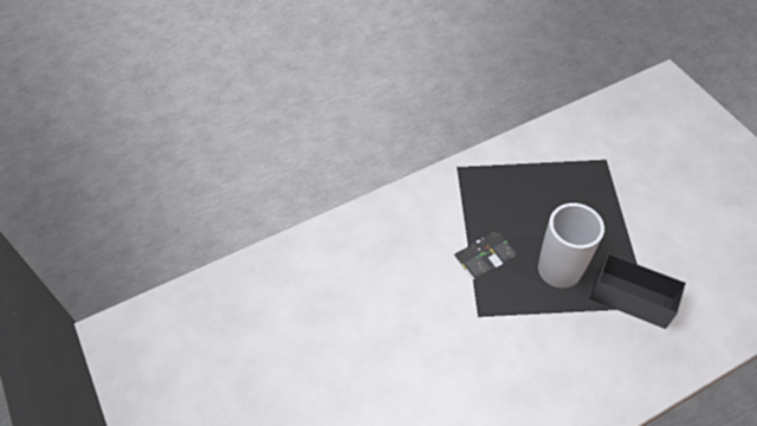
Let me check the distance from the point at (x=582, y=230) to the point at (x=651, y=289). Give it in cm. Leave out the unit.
14
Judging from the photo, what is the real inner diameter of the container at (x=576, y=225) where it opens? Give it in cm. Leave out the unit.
7
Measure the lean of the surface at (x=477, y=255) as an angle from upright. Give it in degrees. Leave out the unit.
90
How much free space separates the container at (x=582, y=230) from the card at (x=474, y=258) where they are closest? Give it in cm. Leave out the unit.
4
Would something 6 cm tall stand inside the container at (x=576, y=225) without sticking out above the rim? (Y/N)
Y
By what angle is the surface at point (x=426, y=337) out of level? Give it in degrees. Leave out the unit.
0
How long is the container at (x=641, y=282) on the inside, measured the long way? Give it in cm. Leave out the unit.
11
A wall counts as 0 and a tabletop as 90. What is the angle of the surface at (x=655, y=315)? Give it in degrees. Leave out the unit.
0
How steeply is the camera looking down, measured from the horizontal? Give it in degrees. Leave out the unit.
56
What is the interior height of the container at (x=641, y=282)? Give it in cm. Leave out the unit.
5
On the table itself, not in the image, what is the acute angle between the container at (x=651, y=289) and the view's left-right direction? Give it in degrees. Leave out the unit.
26
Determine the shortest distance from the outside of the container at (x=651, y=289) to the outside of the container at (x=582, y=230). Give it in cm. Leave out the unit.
2
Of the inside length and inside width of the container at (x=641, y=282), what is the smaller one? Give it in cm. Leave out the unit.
5
